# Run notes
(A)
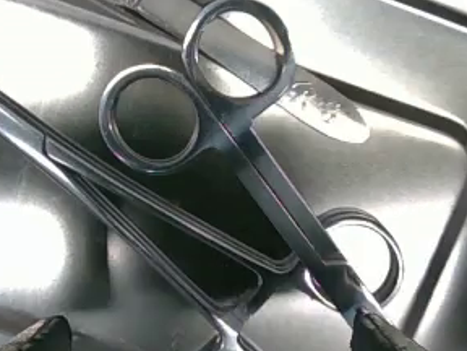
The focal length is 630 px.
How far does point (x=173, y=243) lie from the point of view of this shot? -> Around 18.4 cm
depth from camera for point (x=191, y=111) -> Around 17.6 cm
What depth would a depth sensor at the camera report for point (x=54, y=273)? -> Around 18.3 cm
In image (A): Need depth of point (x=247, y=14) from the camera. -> Around 17.2 cm
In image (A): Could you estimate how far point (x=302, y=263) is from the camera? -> Around 18.7 cm
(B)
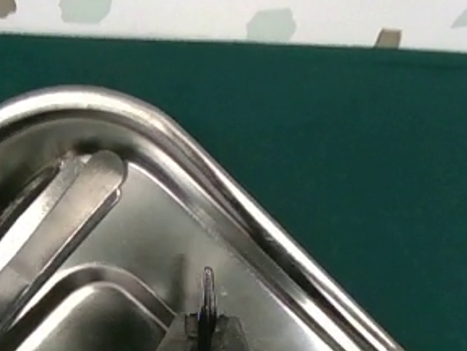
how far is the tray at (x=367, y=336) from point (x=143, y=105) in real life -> Around 8.6 cm
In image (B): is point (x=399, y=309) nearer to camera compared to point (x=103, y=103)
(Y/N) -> N
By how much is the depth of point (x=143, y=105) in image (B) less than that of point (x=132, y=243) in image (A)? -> 2.4 cm
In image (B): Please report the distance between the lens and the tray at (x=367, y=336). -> Around 17.0 cm
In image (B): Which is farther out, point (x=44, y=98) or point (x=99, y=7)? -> Point (x=99, y=7)
